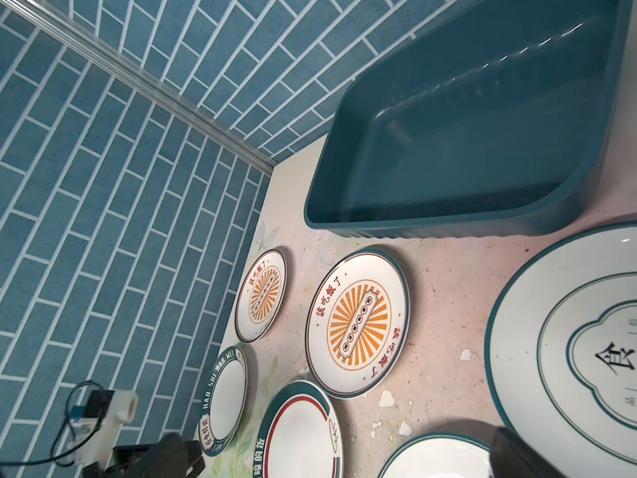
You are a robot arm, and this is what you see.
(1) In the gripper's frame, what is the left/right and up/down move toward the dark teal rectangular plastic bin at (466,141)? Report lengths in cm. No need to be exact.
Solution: To line the gripper up with the dark teal rectangular plastic bin at (466,141) in its own frame, it should move 17 cm right and 5 cm up.
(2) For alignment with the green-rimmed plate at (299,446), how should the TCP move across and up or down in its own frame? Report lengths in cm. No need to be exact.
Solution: To line the gripper up with the green-rimmed plate at (299,446) in its own frame, it should move 4 cm left and 30 cm down.
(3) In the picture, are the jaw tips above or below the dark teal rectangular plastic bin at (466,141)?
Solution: The jaw tips appear below the dark teal rectangular plastic bin at (466,141) in the picture.
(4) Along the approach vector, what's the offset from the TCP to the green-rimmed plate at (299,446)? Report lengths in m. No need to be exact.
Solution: The approach-axis offset between the TCP and the green-rimmed plate at (299,446) is 0.21 m.
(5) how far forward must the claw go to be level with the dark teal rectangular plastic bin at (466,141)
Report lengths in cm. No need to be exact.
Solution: Along the gripper's pointing direction, the dark teal rectangular plastic bin at (466,141) lies ahead of the fingertips by 33 cm.
